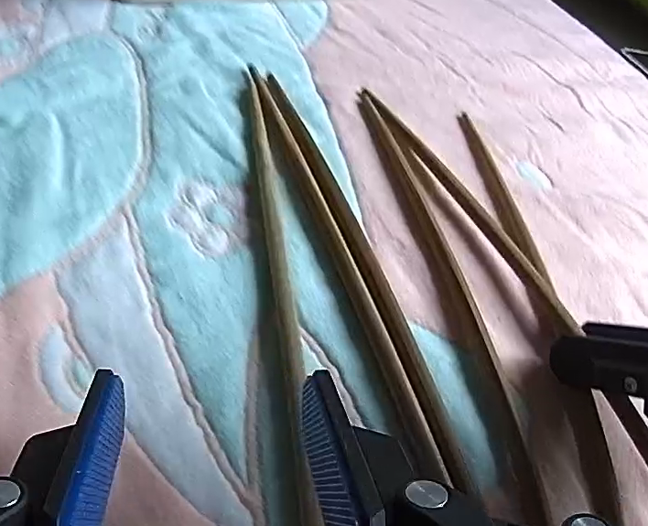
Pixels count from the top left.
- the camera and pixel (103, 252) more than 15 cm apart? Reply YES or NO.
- YES.
